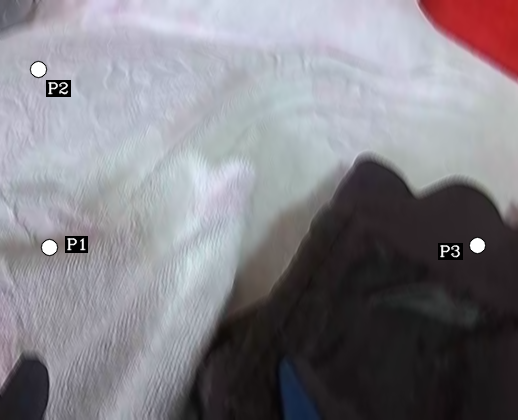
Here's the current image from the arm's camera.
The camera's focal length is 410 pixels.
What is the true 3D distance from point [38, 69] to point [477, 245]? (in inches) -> 13.3
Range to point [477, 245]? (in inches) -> 7.8
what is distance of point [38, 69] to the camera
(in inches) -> 11.7
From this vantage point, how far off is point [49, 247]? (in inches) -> 7.0
